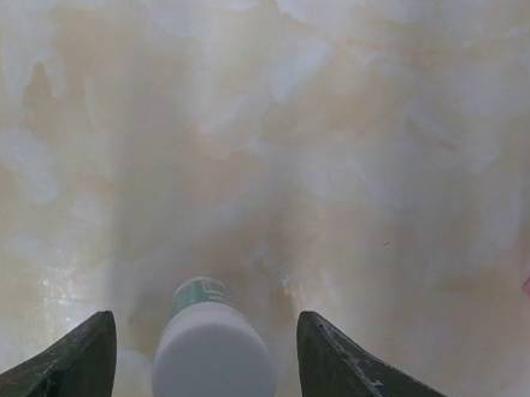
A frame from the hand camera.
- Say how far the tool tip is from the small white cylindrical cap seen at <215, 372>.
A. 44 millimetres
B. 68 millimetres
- B
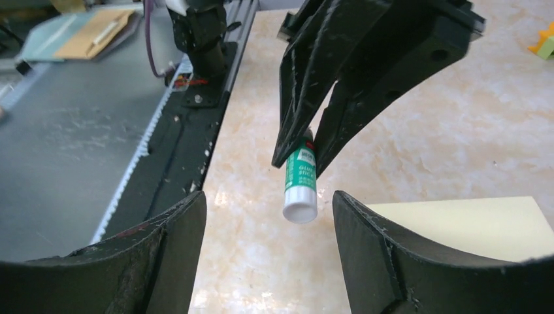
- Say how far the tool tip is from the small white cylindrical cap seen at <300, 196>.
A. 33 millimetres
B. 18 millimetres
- B
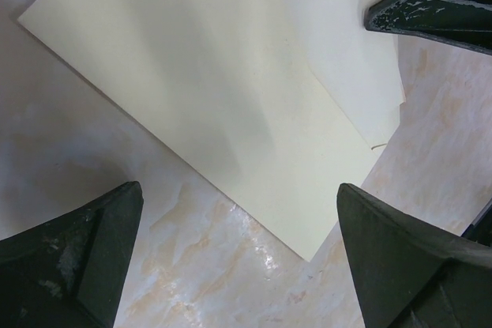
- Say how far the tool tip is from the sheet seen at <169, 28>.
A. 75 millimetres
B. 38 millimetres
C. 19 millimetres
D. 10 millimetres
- A
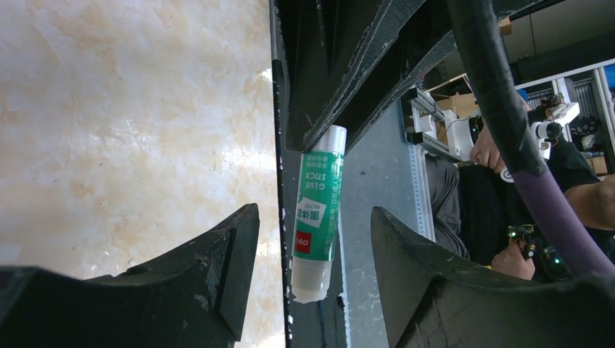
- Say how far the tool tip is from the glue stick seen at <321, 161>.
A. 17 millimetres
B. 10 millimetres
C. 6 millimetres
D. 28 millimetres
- D
